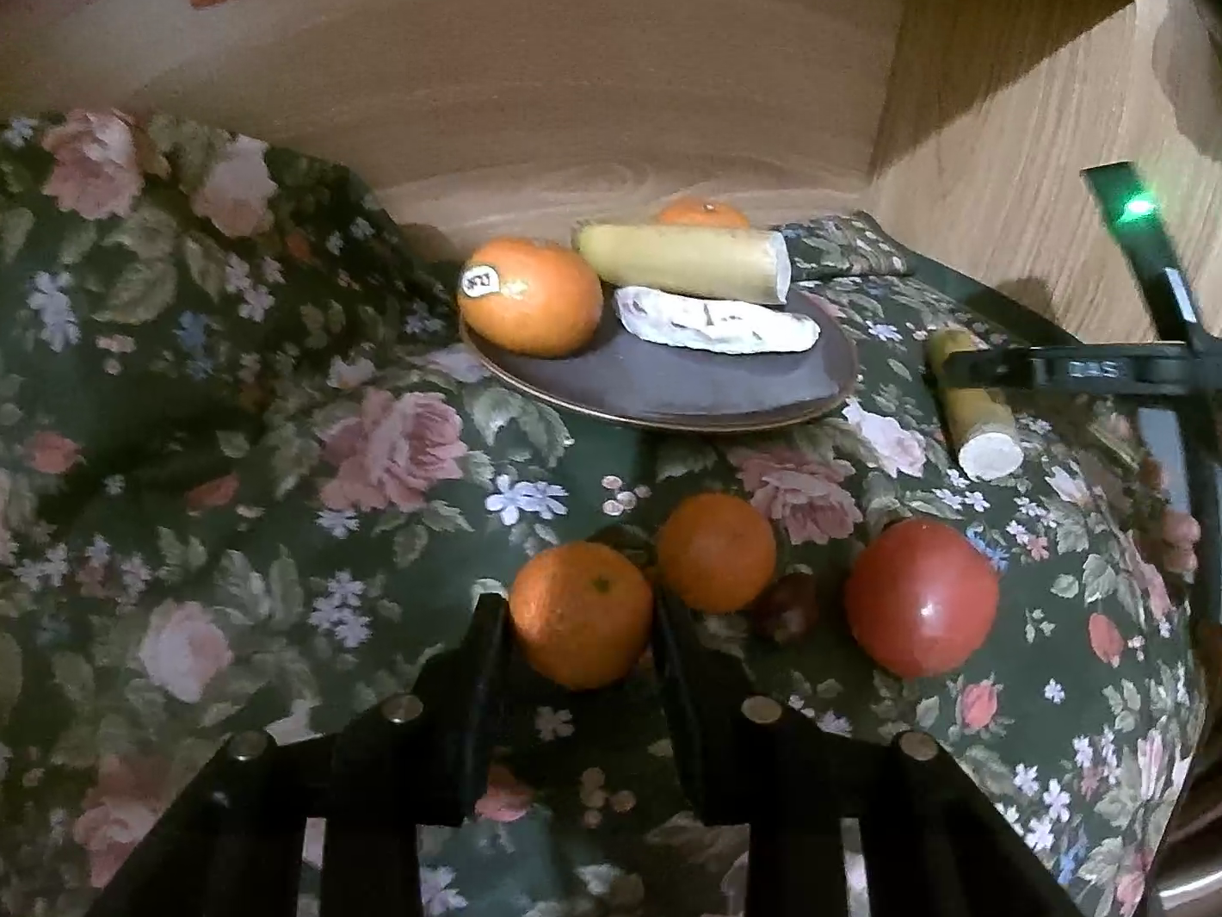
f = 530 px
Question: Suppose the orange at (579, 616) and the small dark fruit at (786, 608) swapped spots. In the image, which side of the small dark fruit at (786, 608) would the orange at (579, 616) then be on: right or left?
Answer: Right.

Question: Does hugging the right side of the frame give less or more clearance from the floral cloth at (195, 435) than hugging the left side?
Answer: More.

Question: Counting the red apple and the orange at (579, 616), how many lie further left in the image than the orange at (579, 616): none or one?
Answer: None.

